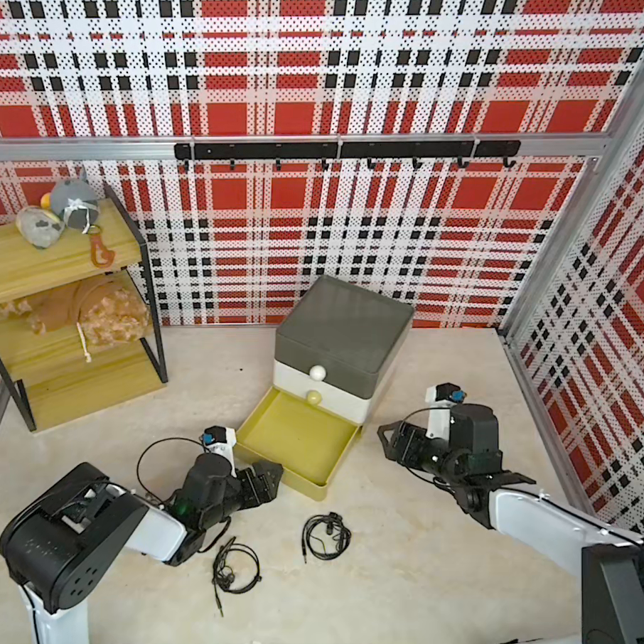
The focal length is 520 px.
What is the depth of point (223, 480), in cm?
75.5
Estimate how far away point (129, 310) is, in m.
0.913
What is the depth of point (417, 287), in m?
1.214
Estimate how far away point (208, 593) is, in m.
0.857
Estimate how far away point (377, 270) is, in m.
1.182
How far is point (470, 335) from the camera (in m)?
1.246
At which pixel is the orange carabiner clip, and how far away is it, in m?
(108, 259), 0.868 m
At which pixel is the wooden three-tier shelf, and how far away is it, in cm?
(67, 333), 96.8 cm
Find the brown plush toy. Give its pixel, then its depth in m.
(107, 310), 0.899 m
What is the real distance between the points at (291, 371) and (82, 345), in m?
0.390
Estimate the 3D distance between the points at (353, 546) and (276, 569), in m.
0.142
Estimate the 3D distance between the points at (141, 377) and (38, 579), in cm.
67.6
